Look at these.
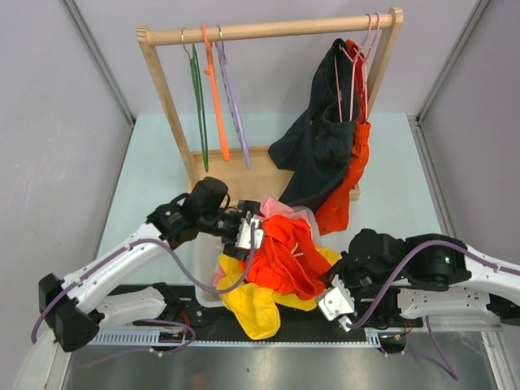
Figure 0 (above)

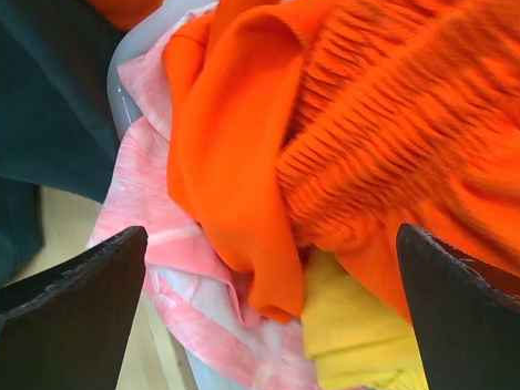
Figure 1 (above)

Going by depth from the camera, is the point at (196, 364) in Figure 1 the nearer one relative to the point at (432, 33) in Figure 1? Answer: no
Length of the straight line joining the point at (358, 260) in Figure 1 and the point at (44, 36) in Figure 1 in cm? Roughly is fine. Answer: 20 cm
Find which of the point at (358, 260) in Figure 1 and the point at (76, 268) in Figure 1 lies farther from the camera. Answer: the point at (358, 260) in Figure 1
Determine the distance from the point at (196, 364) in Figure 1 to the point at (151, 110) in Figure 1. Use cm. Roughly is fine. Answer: 16 cm
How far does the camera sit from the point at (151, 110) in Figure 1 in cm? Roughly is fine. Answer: 28 cm
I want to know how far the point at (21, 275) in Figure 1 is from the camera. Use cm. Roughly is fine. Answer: 47 cm
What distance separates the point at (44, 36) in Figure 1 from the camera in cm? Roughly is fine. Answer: 24 cm
